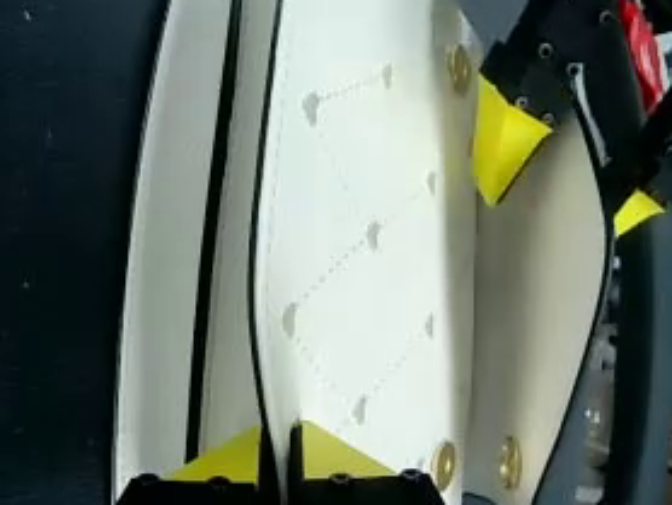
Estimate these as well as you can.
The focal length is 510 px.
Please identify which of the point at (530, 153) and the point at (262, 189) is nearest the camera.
The point at (262, 189) is in front.
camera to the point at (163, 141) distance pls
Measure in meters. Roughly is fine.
Depth: 0.14 m.
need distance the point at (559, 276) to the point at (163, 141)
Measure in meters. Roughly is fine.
I get 0.13 m.
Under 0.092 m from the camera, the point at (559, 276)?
no
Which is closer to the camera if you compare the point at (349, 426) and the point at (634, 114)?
The point at (349, 426), it seems.
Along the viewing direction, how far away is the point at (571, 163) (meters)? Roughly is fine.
Approximately 0.16 m.
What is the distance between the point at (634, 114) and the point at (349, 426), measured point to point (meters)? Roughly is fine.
Approximately 1.01 m.
